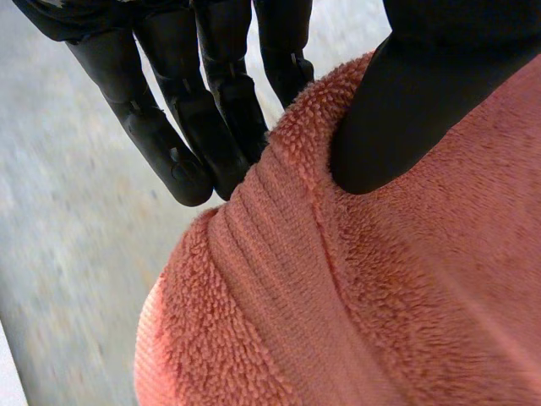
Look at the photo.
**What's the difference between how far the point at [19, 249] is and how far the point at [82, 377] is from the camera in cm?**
Approximately 10.2 cm

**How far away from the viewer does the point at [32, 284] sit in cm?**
Approximately 54.7 cm

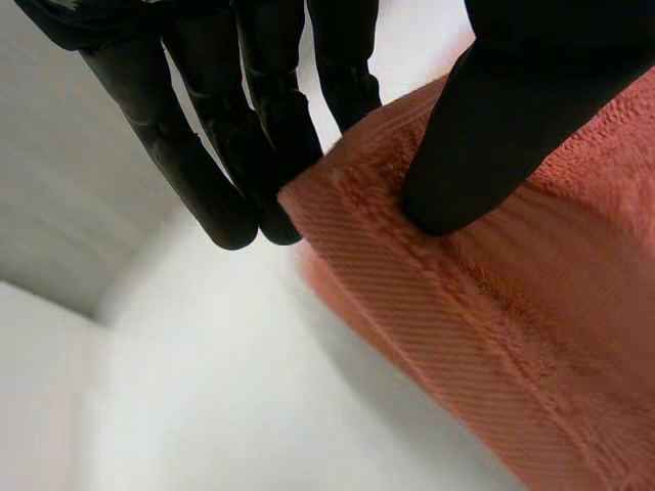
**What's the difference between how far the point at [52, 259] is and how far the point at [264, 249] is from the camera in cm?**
Approximately 12.2 cm

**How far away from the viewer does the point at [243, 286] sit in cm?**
Approximately 39.9 cm

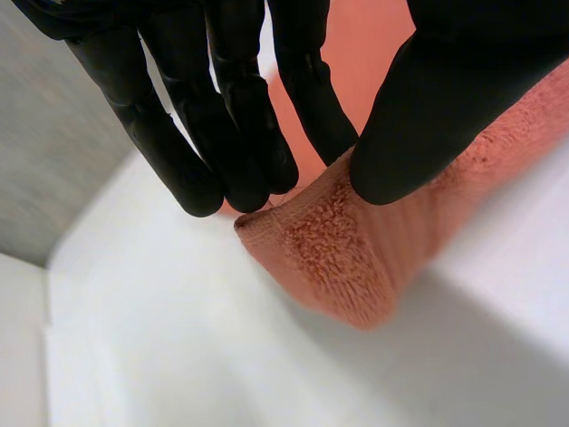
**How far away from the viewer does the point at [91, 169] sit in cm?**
Approximately 58.9 cm

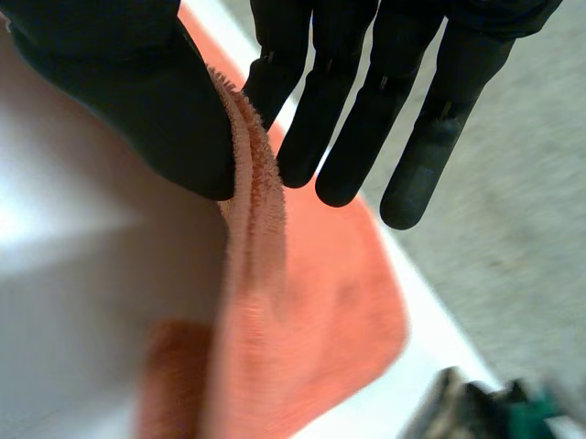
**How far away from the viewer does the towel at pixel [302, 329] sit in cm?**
Approximately 26.2 cm

